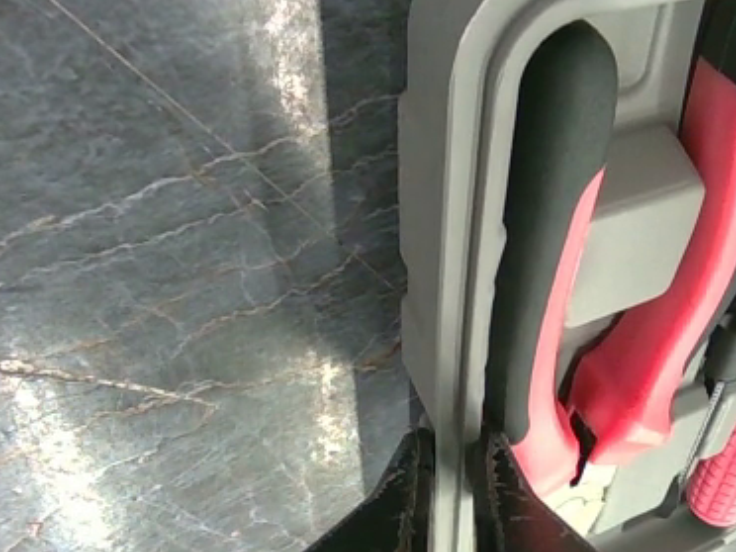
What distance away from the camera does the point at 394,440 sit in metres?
0.170

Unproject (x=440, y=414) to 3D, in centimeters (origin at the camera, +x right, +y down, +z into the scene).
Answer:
(1.2, 2.3, 12.8)

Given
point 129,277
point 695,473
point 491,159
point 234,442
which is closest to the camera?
point 491,159

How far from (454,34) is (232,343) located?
0.219 ft

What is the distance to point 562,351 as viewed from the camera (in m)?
0.154

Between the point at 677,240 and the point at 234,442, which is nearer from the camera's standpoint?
the point at 677,240

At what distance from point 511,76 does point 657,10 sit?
3.9 cm

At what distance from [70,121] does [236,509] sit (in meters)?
0.092

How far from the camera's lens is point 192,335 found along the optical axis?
0.129 metres

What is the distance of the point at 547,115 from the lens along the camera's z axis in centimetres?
10.1

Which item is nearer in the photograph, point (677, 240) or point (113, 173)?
point (113, 173)

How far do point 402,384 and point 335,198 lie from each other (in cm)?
5.1

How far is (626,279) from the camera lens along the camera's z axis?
130 millimetres

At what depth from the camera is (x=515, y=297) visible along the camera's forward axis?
118 millimetres

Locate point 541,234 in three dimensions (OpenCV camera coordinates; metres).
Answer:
(0.025, -0.006, 0.110)

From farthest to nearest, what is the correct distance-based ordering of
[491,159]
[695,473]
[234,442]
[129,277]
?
[695,473], [234,442], [129,277], [491,159]

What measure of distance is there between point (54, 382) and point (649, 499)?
0.493 ft

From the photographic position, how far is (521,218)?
0.360ft

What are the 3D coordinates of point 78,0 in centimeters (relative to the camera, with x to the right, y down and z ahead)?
(-3.2, -3.0, 9.3)

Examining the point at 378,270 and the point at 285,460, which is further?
the point at 285,460

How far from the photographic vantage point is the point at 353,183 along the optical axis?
12.2cm

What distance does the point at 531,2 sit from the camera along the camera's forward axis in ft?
0.288

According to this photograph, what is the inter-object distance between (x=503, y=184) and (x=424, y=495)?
45mm
